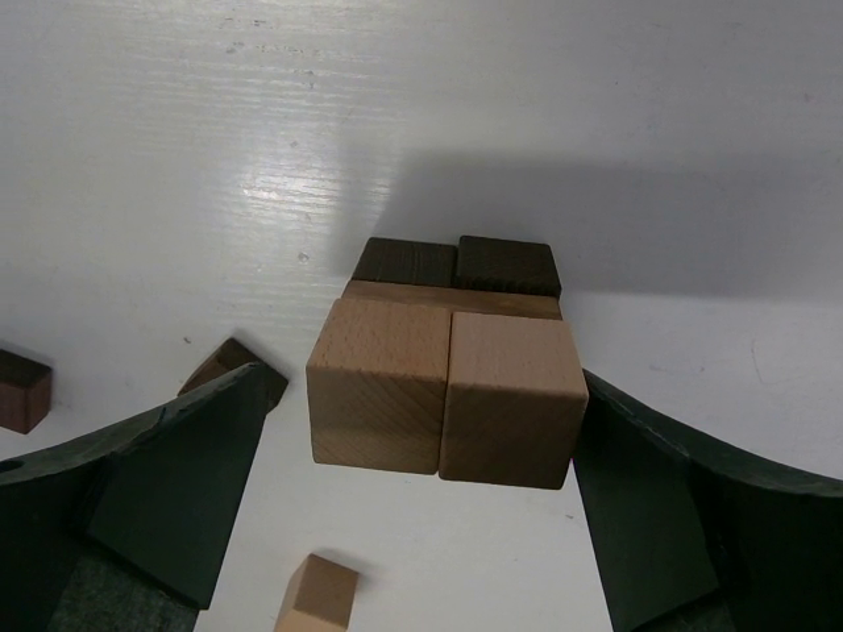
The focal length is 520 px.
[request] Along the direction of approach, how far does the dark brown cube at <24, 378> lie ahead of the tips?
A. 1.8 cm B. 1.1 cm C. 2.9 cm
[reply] C
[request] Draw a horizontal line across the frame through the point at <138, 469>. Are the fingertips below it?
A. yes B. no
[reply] B
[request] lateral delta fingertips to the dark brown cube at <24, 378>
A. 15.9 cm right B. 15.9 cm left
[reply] B
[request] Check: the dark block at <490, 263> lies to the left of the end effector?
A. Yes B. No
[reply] B
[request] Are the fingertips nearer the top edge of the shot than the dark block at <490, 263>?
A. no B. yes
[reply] A
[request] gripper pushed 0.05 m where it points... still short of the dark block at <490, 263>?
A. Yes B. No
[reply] B
